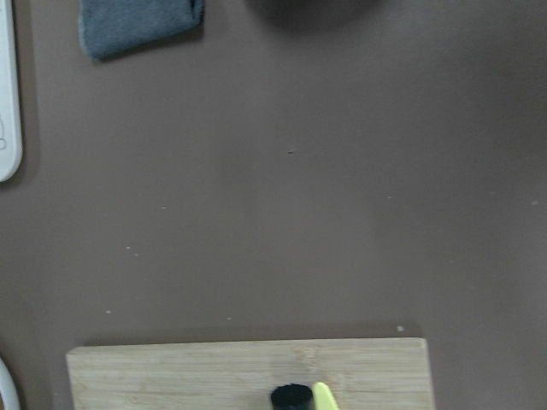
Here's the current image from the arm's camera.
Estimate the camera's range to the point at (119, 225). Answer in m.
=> Approx. 0.381 m.
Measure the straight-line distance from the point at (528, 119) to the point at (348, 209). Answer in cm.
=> Approx. 13.5 cm.
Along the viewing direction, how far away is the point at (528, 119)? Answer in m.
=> Approx. 0.263 m.
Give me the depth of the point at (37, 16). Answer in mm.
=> Approx. 404 mm.
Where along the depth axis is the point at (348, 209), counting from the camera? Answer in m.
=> Approx. 0.306 m.
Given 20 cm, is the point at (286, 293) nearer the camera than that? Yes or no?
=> No.
